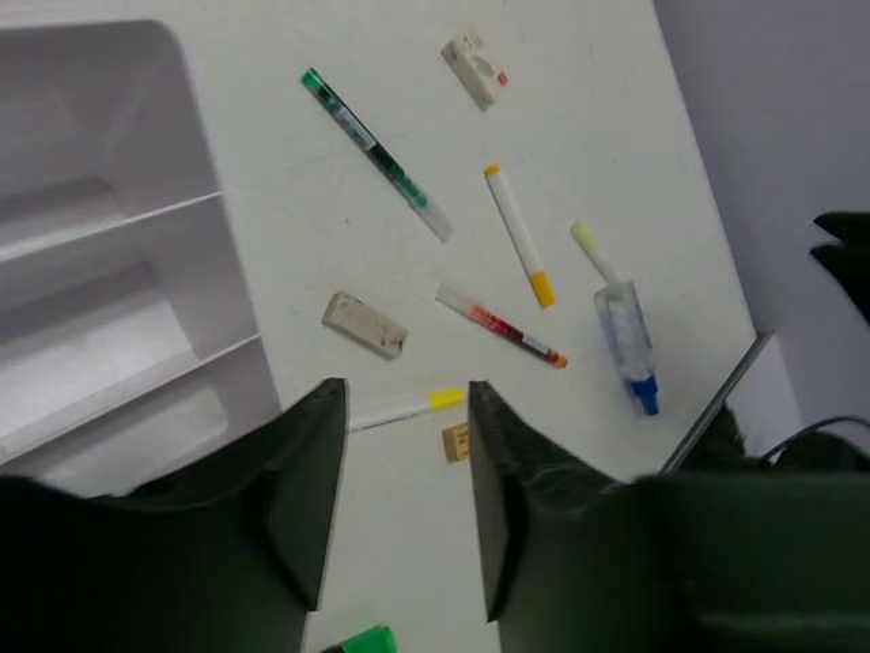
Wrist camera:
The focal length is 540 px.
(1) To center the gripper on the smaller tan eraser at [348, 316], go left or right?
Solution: left
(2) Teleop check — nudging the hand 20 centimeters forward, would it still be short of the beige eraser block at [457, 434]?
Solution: no
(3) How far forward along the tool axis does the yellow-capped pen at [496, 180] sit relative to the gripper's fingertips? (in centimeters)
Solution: 27.4 centimeters
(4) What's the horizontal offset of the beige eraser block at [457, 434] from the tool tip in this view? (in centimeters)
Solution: right: 2.7 centimeters
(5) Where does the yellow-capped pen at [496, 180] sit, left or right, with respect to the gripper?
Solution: right
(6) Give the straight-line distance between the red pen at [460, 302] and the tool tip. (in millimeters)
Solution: 244 millimeters
